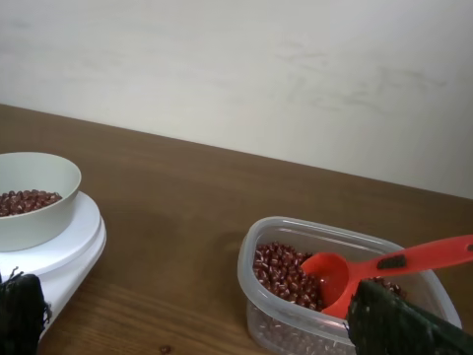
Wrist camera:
Am I, at my fingertips, closer than 74 centimetres to the bowl at (12, 172)? Reply YES or NO.

YES

How far sideways must you move the gripper to be aligned with the red scoop?

Maybe 15.0 centimetres to the right.

Along the tool's pointing axis, how far past the tip is the red scoop?

Something like 8.8 centimetres.

